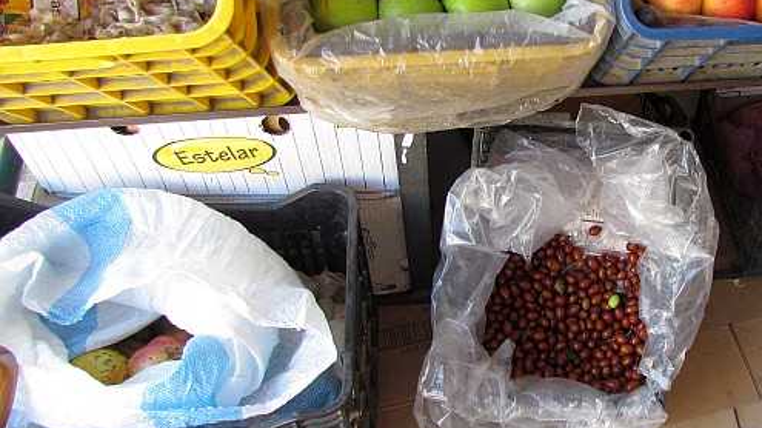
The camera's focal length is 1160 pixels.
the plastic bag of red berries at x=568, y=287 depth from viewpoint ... 152 cm
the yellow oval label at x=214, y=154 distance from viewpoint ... 137 cm
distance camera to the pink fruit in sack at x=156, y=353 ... 132 cm
